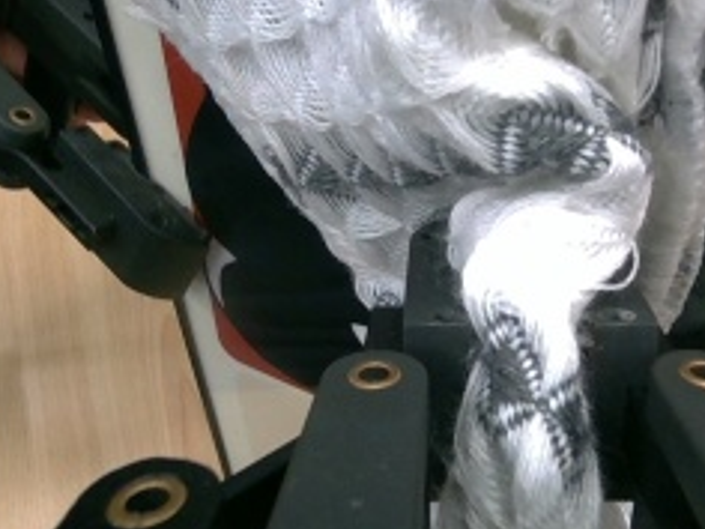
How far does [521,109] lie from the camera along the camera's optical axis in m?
0.070

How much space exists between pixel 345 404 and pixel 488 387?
17mm

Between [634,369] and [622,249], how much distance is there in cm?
1.4

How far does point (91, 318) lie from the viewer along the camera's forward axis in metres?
0.382

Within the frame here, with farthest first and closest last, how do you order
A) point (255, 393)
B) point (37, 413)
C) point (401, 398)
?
point (37, 413) > point (255, 393) > point (401, 398)

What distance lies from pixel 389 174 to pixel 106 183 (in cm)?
8.4

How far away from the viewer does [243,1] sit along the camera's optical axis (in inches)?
3.14

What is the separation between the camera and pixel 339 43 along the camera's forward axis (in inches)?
3.05

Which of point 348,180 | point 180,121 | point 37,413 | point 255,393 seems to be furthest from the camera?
point 37,413

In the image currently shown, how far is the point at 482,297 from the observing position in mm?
73

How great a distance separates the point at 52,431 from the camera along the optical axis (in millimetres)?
352

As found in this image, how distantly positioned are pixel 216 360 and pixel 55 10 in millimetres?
100

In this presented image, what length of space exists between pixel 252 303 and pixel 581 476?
0.104 m

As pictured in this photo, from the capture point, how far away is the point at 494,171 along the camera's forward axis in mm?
76

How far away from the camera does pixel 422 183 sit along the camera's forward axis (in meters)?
0.085

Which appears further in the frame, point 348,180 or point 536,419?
point 348,180

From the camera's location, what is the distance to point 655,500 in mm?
69

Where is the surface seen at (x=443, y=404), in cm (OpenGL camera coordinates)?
(1.1, -1.7, -7.9)

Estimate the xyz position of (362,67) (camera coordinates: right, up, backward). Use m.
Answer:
(0.001, 0.023, -0.077)

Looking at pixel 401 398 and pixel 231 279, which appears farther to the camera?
pixel 231 279

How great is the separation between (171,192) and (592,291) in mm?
108

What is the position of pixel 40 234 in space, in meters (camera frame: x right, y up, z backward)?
(-0.184, 0.019, -0.419)

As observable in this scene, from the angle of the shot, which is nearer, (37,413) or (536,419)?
(536,419)
